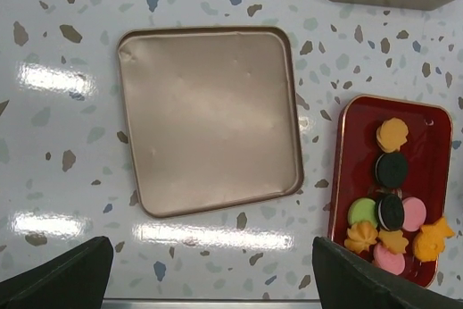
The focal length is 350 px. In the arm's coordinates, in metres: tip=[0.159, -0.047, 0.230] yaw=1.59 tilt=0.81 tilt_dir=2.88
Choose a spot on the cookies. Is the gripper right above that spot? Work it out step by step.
Cookies: at (392, 211)
Where the gripper would land: (158, 193)
Error right in the picture ≈ 0.280 m
Error up in the picture ≈ -0.027 m
Picture right, in the arm's axes = (cos(yaw), sin(yaw)) = (cos(1.59), sin(1.59)) = (-0.019, 1.000)
Picture up, in the arm's axes = (-sin(yaw), cos(yaw)) = (-1.000, -0.019)
Move = error right × picture right + error up × picture up = 0.280 × (-0.019, 1.000) + (-0.027) × (-1.000, -0.019) = (0.022, 0.281) m
New position = tip + move = (0.159, -0.047) + (0.022, 0.281) = (0.181, 0.234) m
Distance to move = √(0.022² + 0.281²) = 0.282 m
Lined up (within 0.02 m)? 0.282 ≥ 0.02, so no
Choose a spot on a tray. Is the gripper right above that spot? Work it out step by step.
Tray: at (434, 146)
Where the gripper would land: (158, 193)
Error right in the picture ≈ 0.358 m
Error up in the picture ≈ 0.052 m
Picture right, in the arm's axes = (cos(yaw), sin(yaw)) = (cos(1.59), sin(1.59)) = (-0.019, 1.000)
Picture up, in the arm's axes = (-sin(yaw), cos(yaw)) = (-1.000, -0.019)
Move = error right × picture right + error up × picture up = 0.358 × (-0.019, 1.000) + 0.052 × (-1.000, -0.019) = (-0.059, 0.357) m
New position = tip + move = (0.159, -0.047) + (-0.059, 0.357) = (0.100, 0.310) m
Distance to move = √((-0.059)² + 0.357²) = 0.362 m
Lined up (within 0.02 m)? 0.362 ≥ 0.02, so no
